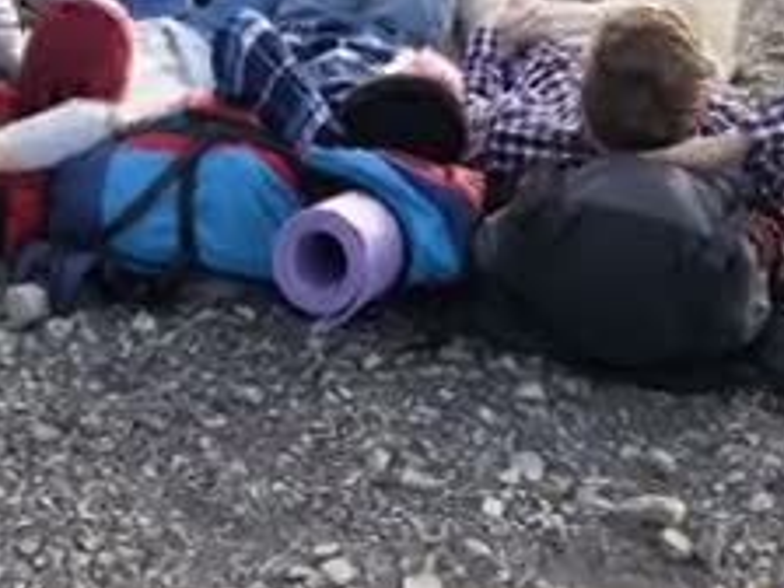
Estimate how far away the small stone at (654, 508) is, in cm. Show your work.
Edges: (612, 506), (688, 515)
Real span: about 14.4 cm
Span in the image = sqrt((688 - 612)^2 + (515 - 506)^2) = 77 px
Focal length: about 2020 px
Distance = focal length * real span / span in the image = 2020 * 14.4 / 77 = 377.8 cm
